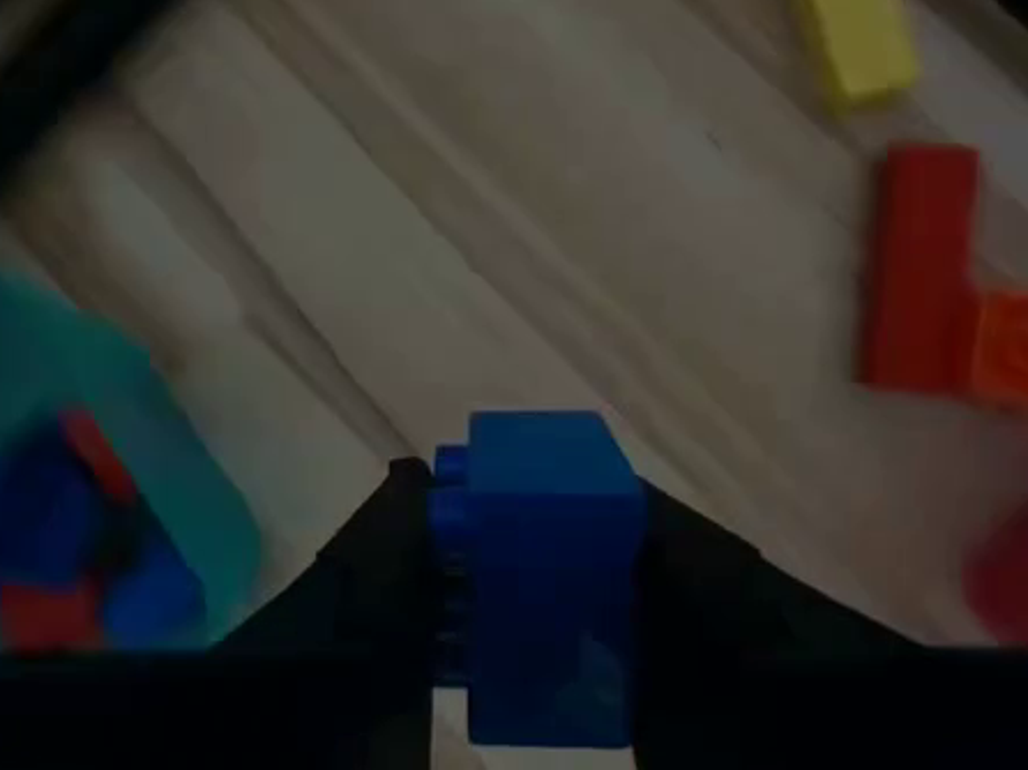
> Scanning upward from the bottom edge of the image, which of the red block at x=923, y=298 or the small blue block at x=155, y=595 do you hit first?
the small blue block
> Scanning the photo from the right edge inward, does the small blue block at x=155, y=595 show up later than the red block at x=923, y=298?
yes
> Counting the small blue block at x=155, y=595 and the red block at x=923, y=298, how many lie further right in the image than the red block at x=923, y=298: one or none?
none
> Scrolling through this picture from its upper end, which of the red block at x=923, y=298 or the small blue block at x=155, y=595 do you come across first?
the red block
